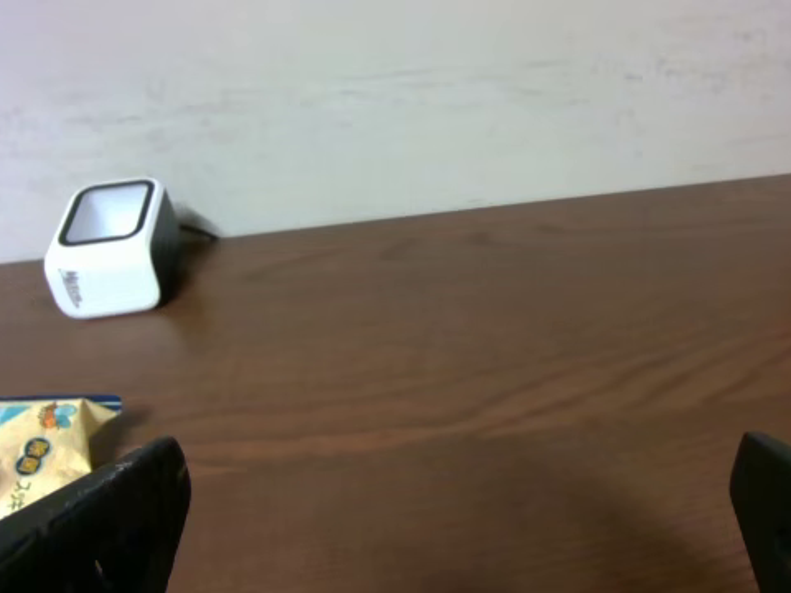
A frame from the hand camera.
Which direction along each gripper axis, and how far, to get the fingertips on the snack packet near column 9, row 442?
9.3 in to the left, 4.6 in down, 5.9 in forward
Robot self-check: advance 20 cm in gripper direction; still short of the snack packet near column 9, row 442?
no
